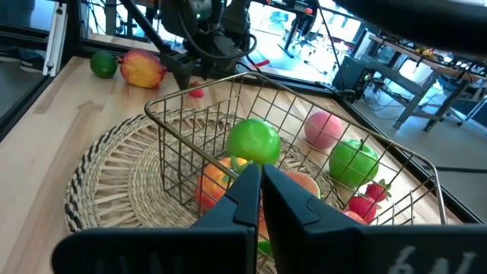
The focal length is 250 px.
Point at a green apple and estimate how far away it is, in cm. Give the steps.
Pixel: (352, 163)
Edge pixels: (337, 180), (368, 146)
Size in pixels = √((368 - 337)² + (180 - 146)²) = 46 px
Real size ≈ 7.9 cm
Depth = focal length × real size / size in pixels = 250 × 7.9 / 46 = 42.9 cm
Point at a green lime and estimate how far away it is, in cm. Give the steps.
Pixel: (103, 65)
Edge pixels: (103, 52), (103, 78)
Size in pixels = 78 - 52 = 26 px
Real size ≈ 5.2 cm
Depth = focal length × real size / size in pixels = 250 × 5.2 / 26 = 50.0 cm
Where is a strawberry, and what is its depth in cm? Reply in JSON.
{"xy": [361, 204], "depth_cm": 37.6}
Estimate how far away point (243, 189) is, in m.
0.08
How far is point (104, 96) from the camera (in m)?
0.46
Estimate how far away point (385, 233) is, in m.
0.04
